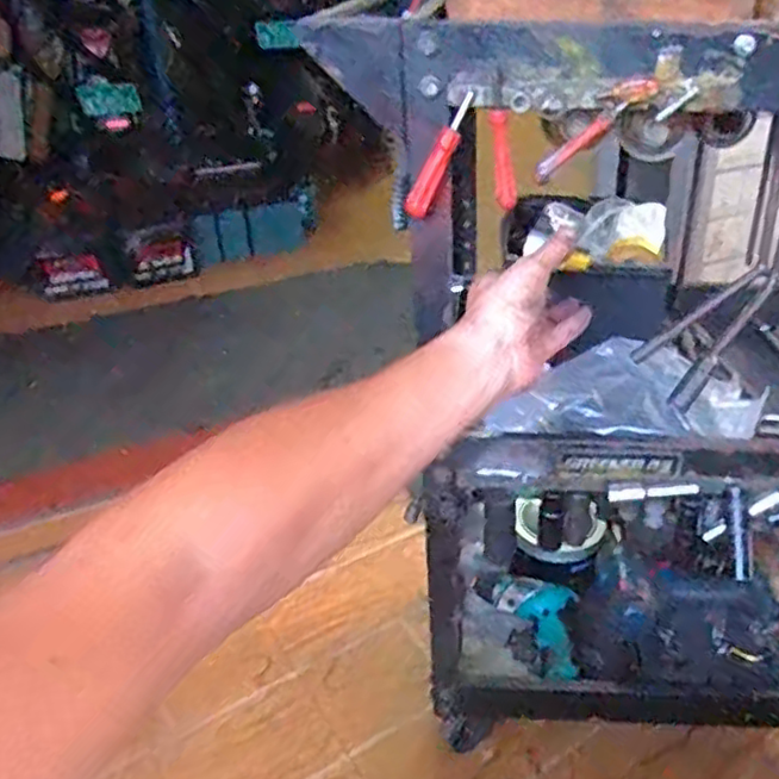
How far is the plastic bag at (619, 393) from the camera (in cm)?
70.6
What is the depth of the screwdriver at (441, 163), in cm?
52.7
